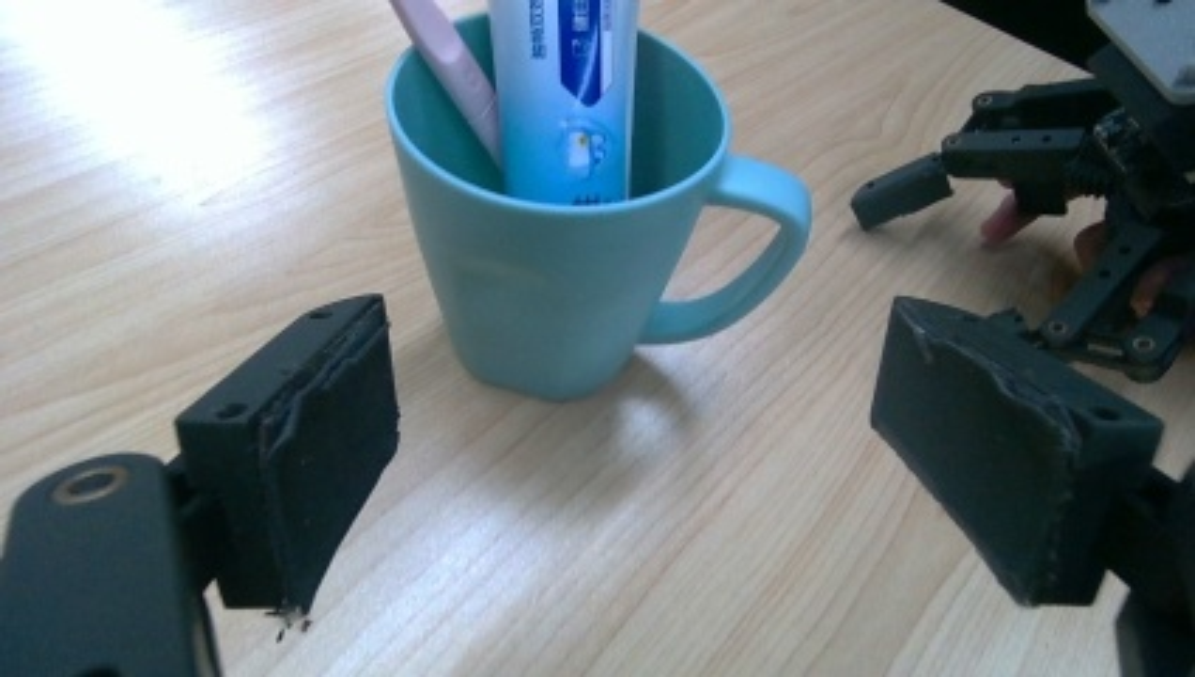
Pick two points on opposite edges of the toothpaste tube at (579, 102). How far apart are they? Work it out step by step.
Real size ≈ 3.6 cm
Edges: (500, 102), (632, 102)
Size in pixels = 632 − 500 = 132 px
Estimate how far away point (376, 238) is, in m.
0.253
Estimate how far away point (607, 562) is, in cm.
19.0
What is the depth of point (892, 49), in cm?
39.5
